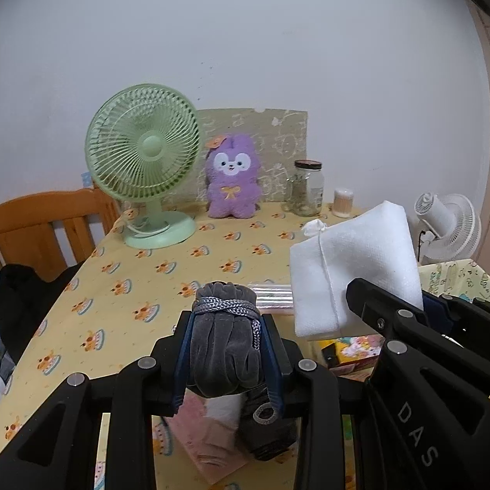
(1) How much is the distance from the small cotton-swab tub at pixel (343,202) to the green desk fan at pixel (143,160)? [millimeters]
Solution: 506 mm.
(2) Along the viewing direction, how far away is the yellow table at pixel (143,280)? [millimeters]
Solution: 396 mm.
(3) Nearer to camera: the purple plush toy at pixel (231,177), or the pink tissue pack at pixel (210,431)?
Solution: The pink tissue pack.
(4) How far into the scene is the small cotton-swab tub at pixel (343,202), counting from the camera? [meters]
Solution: 0.578 m.
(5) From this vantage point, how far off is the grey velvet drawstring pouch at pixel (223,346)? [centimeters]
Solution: 10.1 cm.
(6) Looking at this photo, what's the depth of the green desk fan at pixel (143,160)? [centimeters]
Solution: 35.9 cm.
